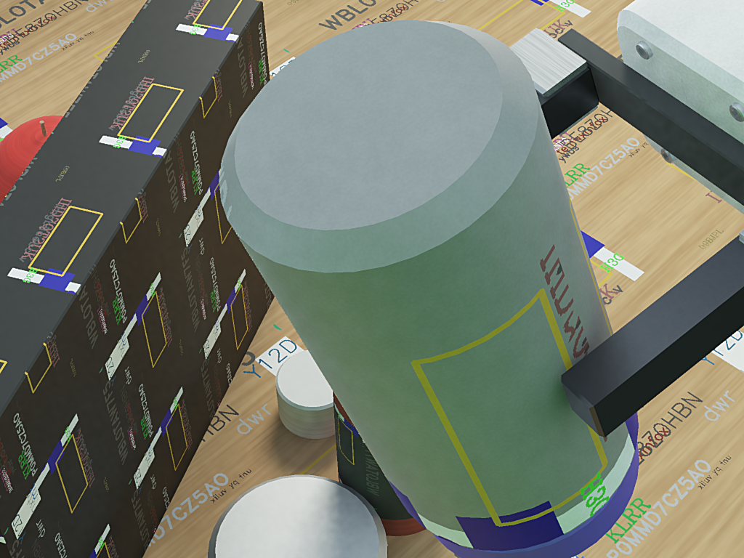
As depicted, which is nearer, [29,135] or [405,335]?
[405,335]

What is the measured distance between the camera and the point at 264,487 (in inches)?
26.95

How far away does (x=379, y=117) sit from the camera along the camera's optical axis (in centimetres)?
29.3

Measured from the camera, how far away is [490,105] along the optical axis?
0.284 metres

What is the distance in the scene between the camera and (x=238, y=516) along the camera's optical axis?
0.673 metres

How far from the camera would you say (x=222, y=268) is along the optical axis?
0.717 metres

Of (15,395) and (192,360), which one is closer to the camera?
(15,395)

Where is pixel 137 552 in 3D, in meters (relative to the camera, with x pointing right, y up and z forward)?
(-0.115, -0.134, 0.691)

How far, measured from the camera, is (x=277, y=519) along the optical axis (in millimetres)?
672

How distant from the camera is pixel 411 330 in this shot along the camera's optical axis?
0.292m

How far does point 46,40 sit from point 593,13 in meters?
0.384

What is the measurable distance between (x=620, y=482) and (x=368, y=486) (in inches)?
12.63

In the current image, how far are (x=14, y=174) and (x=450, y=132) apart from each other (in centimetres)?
55.8

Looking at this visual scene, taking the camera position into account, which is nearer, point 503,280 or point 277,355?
point 503,280

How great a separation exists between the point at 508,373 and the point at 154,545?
1.420ft

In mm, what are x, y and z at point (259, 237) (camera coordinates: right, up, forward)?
(-23, 8, 288)

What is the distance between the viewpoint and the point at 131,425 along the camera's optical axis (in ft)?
2.115
